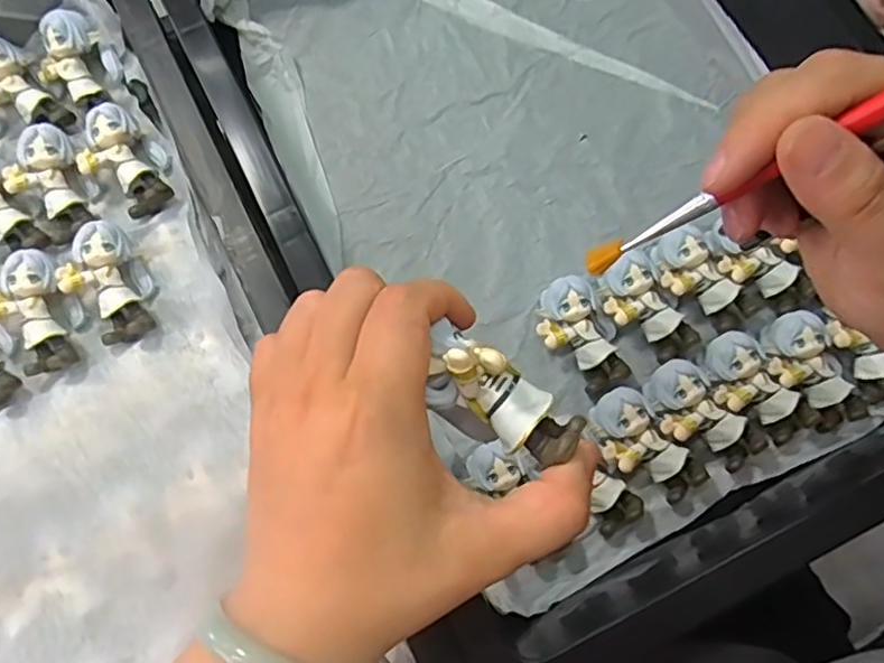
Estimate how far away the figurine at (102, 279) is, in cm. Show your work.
Edge pixels: (76, 231), (156, 328)
True span ≈ 6.4 cm
Span in the image = √((156 − 76)² + (328 − 231)²) = 126 px
Focal length ≈ 670 px
Distance = focal length × true span ÷ span in the image = 670 × 6.4 ÷ 126 = 34.0 cm
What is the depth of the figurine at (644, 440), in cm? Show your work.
Edge pixels: (599, 399), (683, 497)
True span ≈ 6.7 cm
Span in the image = √((683 − 599)² + (497 − 399)²) = 129 px
Distance = focal length × true span ÷ span in the image = 670 × 6.7 ÷ 129 = 34.8 cm
